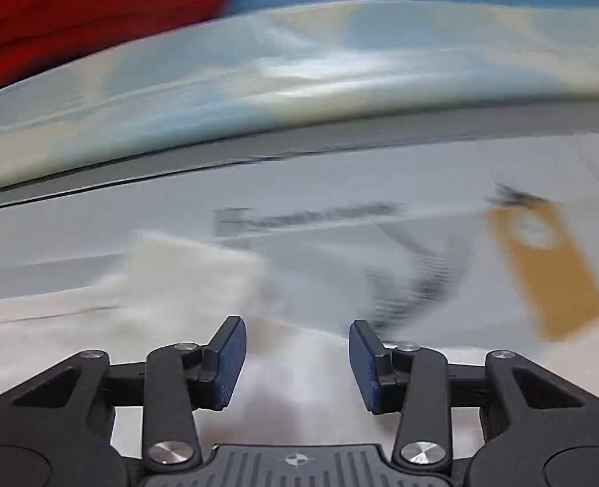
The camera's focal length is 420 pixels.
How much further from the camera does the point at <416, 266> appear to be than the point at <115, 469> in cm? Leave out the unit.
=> 20.9
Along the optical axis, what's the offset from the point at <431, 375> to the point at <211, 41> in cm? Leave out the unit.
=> 41.1
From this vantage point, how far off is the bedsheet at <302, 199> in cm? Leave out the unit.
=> 31.1
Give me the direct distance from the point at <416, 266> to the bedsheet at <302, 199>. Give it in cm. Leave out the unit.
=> 9.8
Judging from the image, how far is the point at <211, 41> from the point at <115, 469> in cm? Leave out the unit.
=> 53.6
